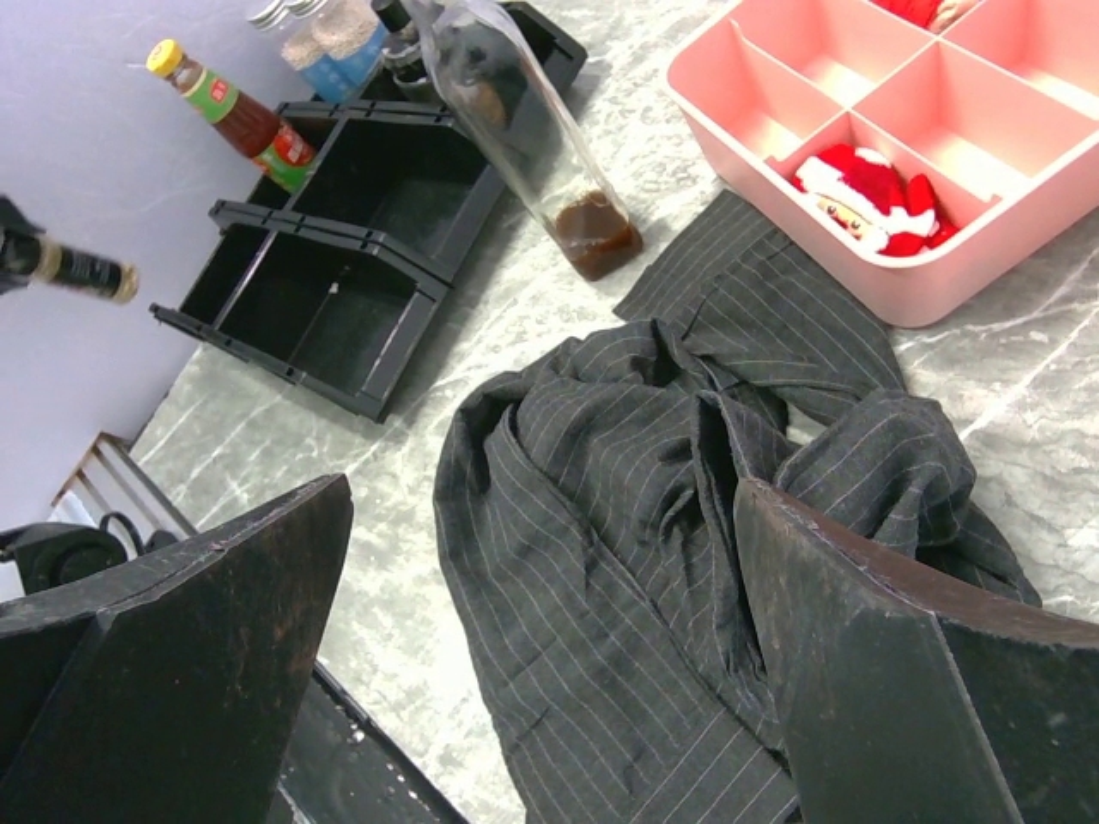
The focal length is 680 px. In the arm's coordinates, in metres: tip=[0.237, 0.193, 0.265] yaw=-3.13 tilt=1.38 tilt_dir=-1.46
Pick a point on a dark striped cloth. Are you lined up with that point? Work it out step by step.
Dark striped cloth: at (593, 464)
Going straight down, the gripper lands at: (787, 643)
Offset right in the picture ≈ -0.086 m
Offset up in the picture ≈ 0.098 m
Picture right, in the arm's axes = (cos(yaw), sin(yaw)) = (cos(-3.13), sin(-3.13)) = (-1.000, -0.012)
Picture up, in the arm's axes = (-sin(yaw), cos(yaw)) = (0.012, -1.000)
Move = offset right × picture right + offset up × picture up = -0.086 × (-1.000, -0.012) + 0.098 × (0.012, -1.000) = (0.087, -0.097) m
Goal = tip + move = (0.237, 0.193) + (0.087, -0.097) = (0.324, 0.096) m
Length of the move = √(0.087² + (-0.097)²) = 0.130 m
Lined up (within 0.02 m)? 0.130 ≥ 0.02, so no
